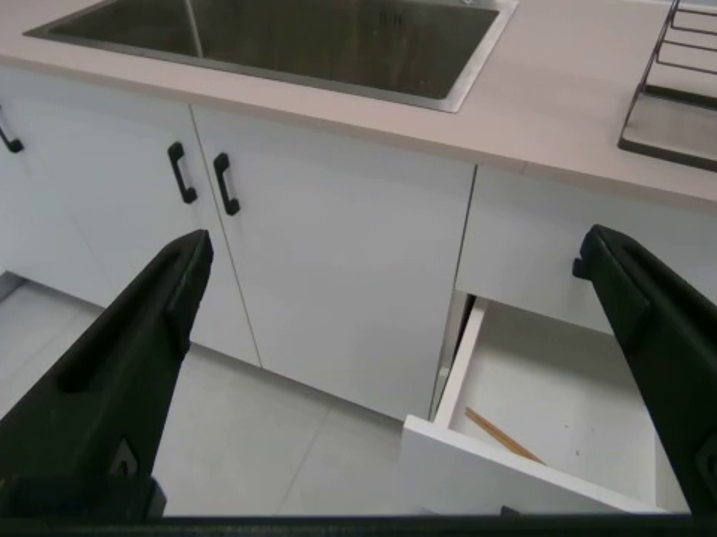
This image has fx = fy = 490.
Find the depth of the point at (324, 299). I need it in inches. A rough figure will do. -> Roughly 32 inches.
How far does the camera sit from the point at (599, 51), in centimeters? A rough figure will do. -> It's 69 centimeters away.
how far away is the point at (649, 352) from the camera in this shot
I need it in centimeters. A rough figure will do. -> Looks like 10 centimeters.
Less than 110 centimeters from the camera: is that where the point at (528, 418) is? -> yep
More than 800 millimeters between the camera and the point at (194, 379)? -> yep
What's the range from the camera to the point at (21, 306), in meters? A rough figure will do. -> It's 1.26 meters away.
